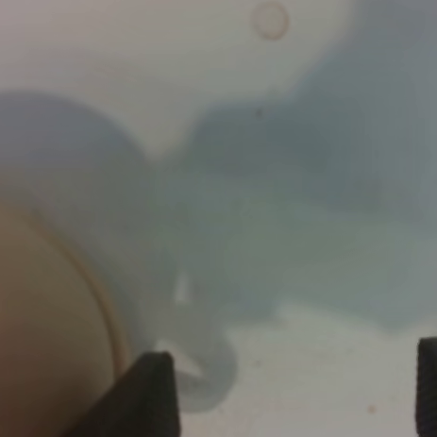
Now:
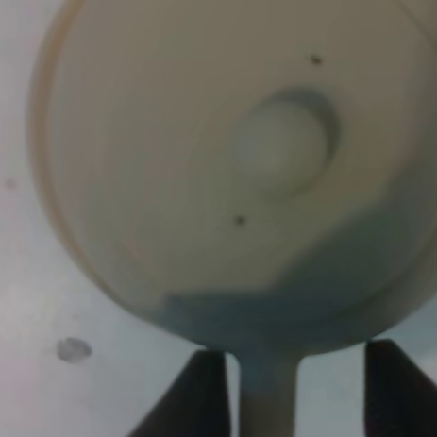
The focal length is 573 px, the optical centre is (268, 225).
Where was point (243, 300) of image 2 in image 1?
out of view
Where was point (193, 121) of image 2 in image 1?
out of view
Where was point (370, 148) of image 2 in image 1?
[16, 349]
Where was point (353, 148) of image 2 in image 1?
[0, 356]
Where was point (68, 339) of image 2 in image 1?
out of view
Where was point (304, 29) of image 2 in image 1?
out of view
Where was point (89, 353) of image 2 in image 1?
out of view
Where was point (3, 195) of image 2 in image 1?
out of view
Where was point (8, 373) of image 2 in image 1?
out of view
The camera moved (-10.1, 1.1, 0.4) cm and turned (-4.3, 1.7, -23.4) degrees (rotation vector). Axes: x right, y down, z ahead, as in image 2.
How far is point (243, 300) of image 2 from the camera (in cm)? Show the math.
Match in image 1: out of view, so can't triangulate
Depth by eye ≈ 15.0 cm
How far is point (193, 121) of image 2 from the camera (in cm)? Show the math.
Match in image 1: out of view, so can't triangulate
Depth by eye ≈ 14.2 cm
